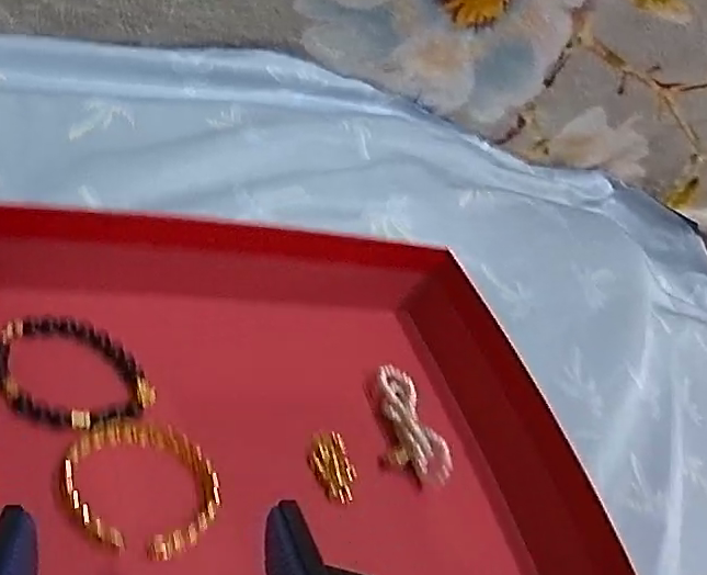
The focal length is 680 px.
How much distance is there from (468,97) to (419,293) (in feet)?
0.811

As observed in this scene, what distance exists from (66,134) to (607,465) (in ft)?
1.227

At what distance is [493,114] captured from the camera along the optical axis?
576mm

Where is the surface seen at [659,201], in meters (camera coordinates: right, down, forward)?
(0.312, -0.087, 0.625)

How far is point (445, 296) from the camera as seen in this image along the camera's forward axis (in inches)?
14.52

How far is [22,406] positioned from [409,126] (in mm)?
377

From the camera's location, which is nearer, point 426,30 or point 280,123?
point 280,123

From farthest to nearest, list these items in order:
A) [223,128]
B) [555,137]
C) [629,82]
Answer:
[555,137] > [629,82] > [223,128]

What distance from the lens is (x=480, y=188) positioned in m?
0.505

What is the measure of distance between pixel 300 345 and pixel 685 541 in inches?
10.59

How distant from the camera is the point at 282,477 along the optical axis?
26.8cm

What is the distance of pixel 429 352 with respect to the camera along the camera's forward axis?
376 mm

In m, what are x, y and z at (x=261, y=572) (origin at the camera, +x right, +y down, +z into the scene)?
(-0.030, 0.104, 0.232)

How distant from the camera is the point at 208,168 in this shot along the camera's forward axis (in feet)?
1.278

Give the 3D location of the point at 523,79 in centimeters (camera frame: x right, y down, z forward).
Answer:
(15.3, -17.4, 54.9)

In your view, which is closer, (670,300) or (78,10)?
(78,10)

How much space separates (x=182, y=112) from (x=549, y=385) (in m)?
0.286

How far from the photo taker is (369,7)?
0.474m

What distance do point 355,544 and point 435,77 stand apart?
0.393 metres

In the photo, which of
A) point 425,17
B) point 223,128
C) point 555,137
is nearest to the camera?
point 223,128

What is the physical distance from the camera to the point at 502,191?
52.3 centimetres

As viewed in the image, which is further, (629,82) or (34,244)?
(629,82)

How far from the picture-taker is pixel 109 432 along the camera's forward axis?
0.244 m
